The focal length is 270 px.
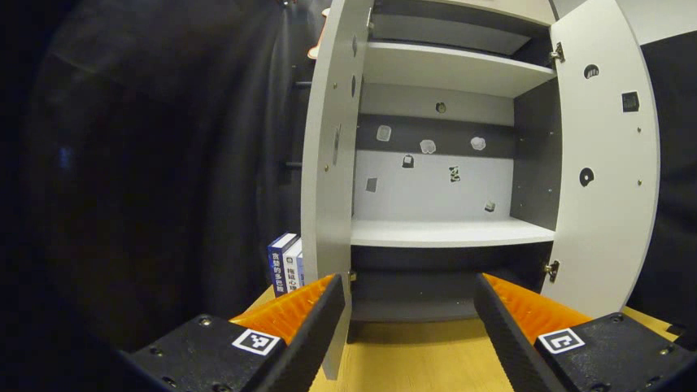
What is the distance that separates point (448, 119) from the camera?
0.693 metres

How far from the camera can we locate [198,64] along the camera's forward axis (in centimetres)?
48.8

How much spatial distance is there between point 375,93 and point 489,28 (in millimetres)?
396

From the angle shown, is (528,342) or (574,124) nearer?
(528,342)

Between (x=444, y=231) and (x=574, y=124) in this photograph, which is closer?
(x=574, y=124)

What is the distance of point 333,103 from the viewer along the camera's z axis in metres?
0.249

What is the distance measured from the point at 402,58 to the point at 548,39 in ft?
1.264

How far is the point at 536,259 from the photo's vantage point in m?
0.527

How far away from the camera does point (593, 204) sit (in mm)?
317

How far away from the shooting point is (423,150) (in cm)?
71.9

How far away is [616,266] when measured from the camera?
24.2 cm

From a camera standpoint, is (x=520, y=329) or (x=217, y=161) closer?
(x=520, y=329)

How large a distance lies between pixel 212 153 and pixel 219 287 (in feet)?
1.475

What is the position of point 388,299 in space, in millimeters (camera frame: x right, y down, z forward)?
(90, 313, 633)

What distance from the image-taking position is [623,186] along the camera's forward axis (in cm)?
23.7

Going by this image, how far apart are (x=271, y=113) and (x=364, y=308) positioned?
2.588ft

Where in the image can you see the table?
(417, 381)

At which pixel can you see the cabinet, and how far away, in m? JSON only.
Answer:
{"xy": [450, 112], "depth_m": 0.689}

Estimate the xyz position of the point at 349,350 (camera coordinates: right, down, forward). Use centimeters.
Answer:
(-2.4, 41.7, 52.1)
